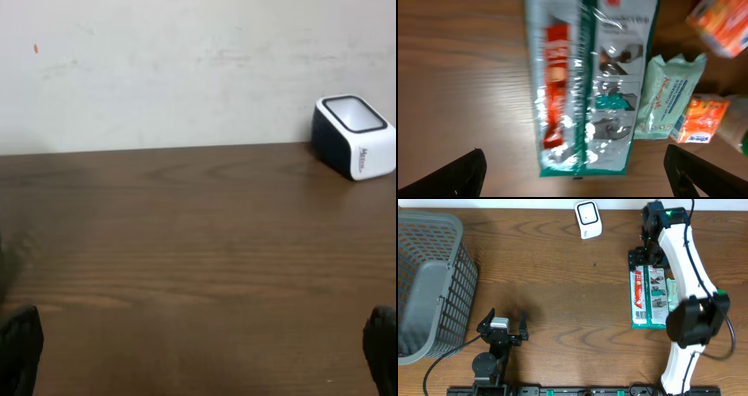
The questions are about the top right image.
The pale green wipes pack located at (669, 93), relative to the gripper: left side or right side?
right
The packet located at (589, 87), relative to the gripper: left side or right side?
right
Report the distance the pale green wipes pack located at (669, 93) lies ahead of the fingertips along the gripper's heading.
0.13 m
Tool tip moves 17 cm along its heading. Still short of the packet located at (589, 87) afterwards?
no
